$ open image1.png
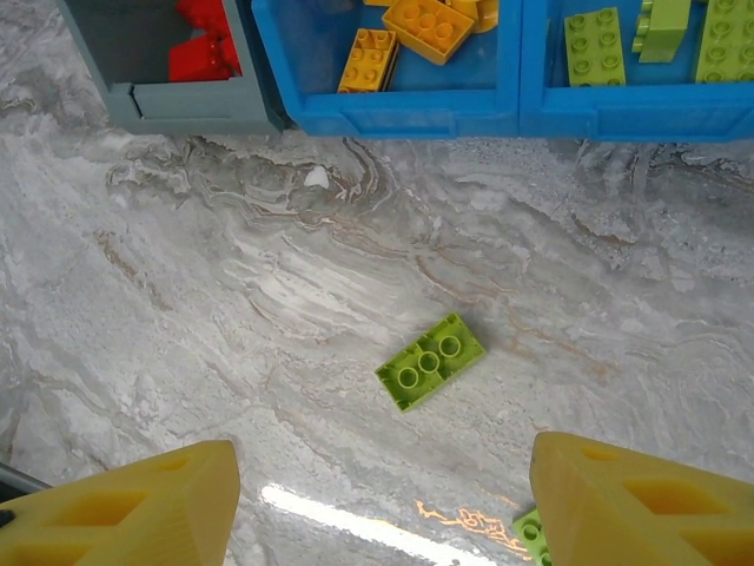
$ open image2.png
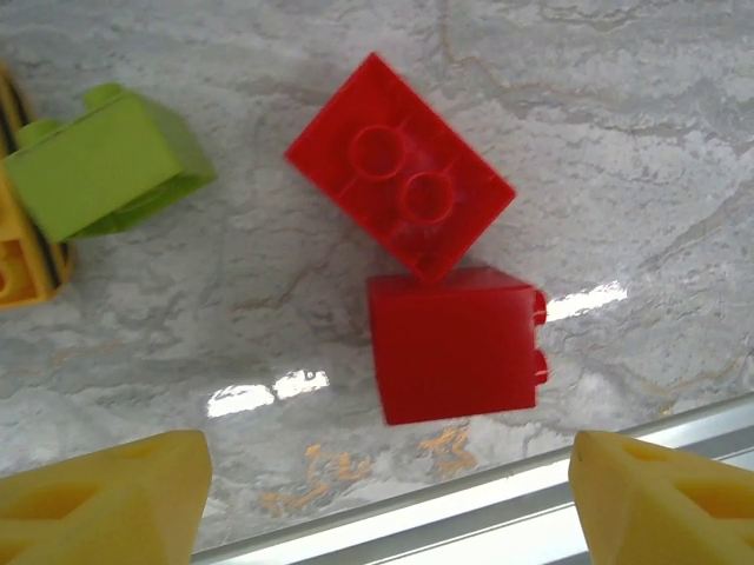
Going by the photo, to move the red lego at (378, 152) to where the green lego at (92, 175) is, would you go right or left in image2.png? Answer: left
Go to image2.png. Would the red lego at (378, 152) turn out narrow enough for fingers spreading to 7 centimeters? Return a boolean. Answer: true
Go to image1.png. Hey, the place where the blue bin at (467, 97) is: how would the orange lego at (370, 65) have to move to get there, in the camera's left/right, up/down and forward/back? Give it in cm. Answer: right 6 centimeters / down 5 centimeters / back 7 centimeters
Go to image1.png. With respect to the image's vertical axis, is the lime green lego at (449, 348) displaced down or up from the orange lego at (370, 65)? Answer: down
